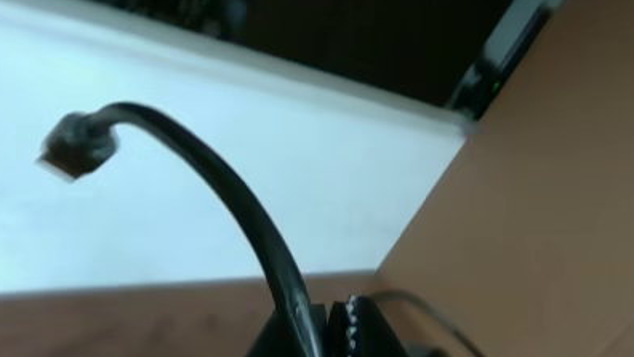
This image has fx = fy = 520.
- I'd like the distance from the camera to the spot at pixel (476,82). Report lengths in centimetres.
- Maybe 102.9 centimetres.
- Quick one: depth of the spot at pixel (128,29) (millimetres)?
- Close to 545 millimetres.
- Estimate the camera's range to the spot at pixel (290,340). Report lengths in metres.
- I'd estimate 0.077 metres.
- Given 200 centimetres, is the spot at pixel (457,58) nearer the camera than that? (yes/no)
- Yes
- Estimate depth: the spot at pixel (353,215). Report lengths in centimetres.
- That's 98.1 centimetres.
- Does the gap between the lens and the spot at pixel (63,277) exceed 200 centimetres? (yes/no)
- No
